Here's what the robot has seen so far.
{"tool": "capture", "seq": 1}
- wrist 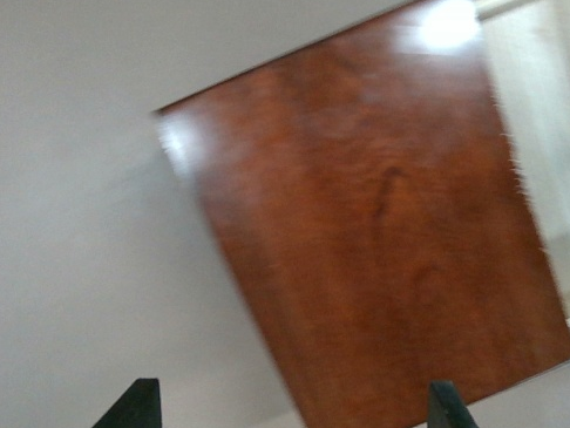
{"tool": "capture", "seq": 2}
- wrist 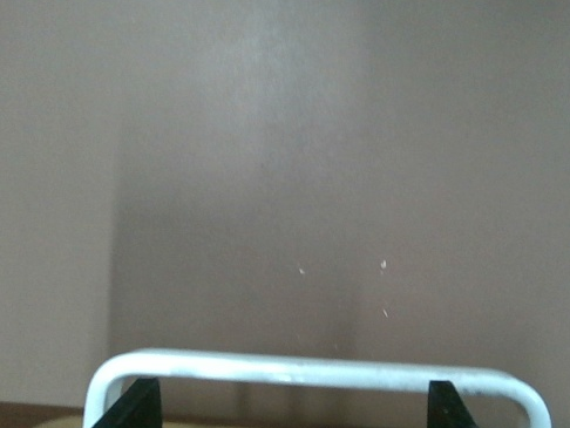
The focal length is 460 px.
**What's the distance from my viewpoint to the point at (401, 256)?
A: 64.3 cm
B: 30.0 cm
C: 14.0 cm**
B

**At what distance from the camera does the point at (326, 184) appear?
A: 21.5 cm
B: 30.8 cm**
B

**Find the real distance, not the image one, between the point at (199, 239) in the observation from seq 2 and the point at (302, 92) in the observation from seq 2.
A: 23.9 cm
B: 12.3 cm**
B

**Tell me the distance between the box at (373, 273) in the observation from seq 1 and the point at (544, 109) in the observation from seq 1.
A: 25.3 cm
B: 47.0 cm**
A

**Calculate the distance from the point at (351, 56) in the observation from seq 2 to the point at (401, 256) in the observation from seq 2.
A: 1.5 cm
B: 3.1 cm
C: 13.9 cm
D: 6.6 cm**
C

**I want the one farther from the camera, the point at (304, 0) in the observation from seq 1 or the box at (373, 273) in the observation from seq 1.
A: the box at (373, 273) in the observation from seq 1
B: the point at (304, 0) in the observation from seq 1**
B

